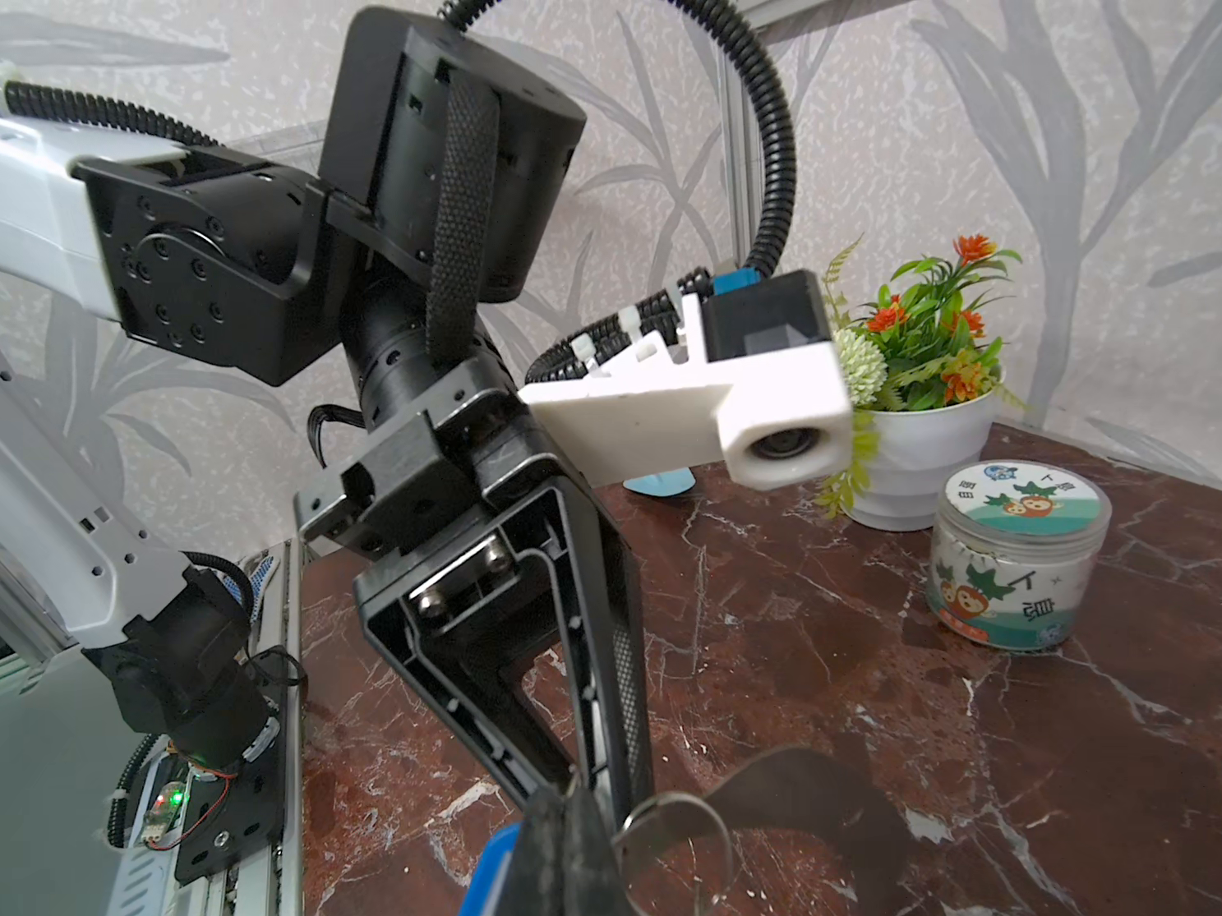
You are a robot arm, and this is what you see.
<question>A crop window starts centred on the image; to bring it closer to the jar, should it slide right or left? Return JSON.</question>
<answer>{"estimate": "right"}</answer>
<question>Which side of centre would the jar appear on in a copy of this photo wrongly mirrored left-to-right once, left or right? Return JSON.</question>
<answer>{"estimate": "left"}</answer>
